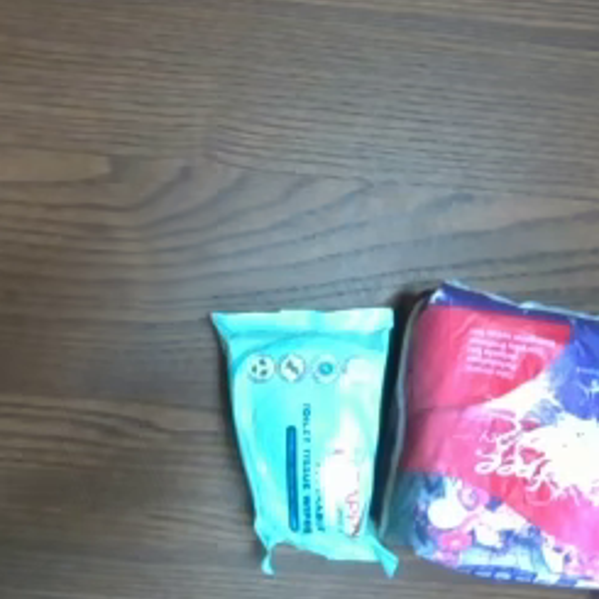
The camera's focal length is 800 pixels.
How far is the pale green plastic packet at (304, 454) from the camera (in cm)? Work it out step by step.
True span ≈ 11.2 cm
Endpoints: (303, 312), (305, 549)
Apparent span = √((305 − 303)² + (549 − 312)²) = 237 px
Distance = focal length × true span / apparent span = 800 × 11.2 / 237 = 37.8 cm
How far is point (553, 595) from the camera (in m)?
0.411
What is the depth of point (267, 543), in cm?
37.4
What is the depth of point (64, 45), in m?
0.403
